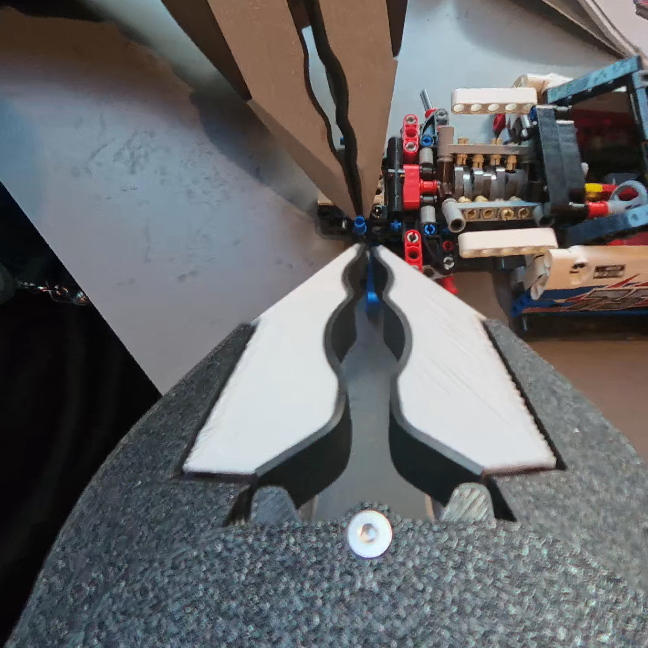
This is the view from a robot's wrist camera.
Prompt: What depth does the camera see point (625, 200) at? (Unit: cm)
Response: About 14.1 centimeters.

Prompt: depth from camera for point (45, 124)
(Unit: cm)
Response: About 22.8 centimeters.

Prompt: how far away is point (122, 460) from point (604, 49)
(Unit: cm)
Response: About 32.4 centimeters.

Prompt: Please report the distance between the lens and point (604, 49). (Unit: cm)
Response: About 20.9 centimeters.

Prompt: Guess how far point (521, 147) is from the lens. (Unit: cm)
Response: About 16.1 centimeters.

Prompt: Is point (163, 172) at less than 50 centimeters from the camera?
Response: Yes.

